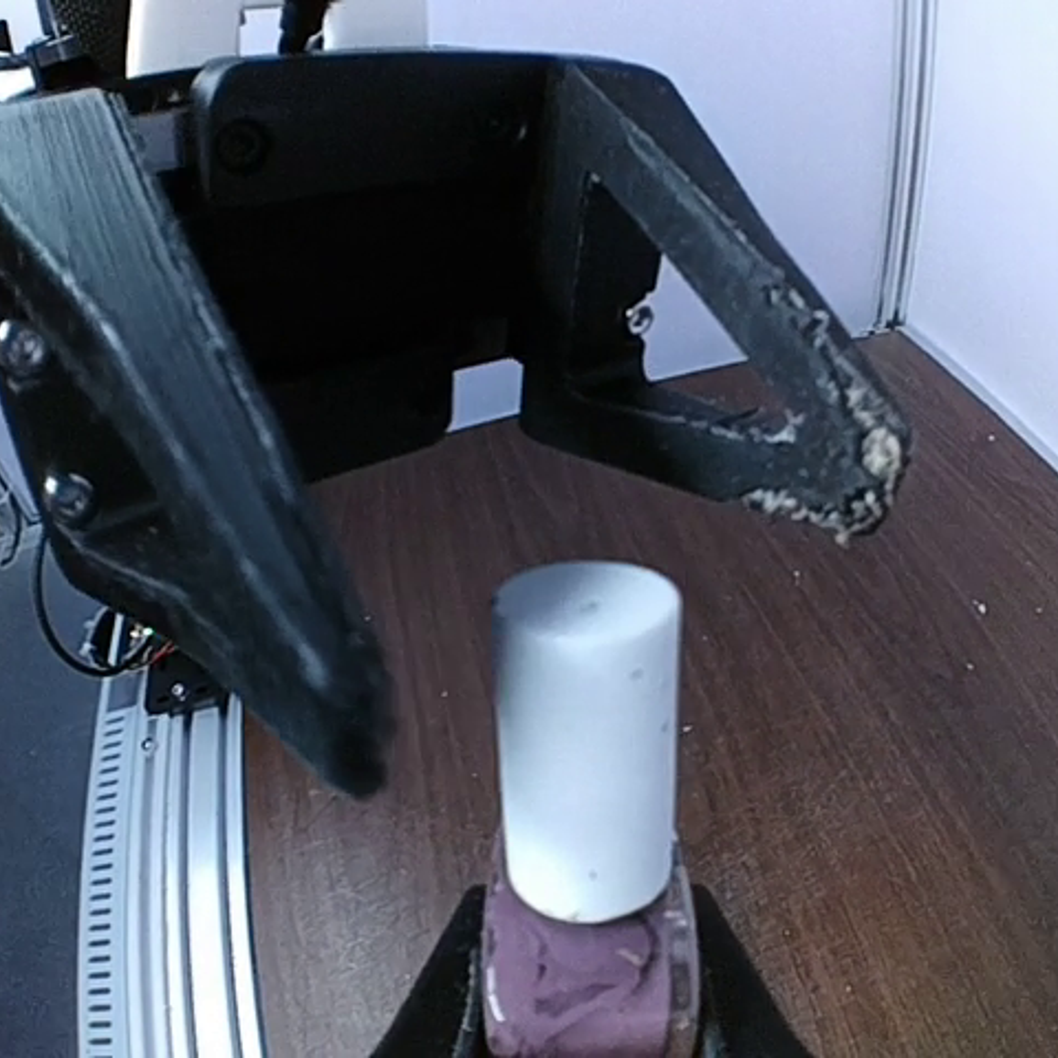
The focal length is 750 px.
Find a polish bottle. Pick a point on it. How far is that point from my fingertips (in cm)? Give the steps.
Where the fingertips would meet: at (584, 924), depth ≈ 9.2 cm
Polish bottle: at (583, 973), depth ≈ 6.2 cm
Ahead = object depth - fingertip depth = 6.2 - 9.2 = -3.0 cm
Right of the fingertips ≈ -0.1 cm
Down from the fingertips ≈ -1.2 cm
Distance = √(ahead² + right² + down²) = √((-3.0)² + (-0.1)² + (-1.2)²) = 3.2 cm
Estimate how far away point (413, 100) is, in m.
0.097
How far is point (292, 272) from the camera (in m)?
0.104
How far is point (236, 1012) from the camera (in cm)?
33.0
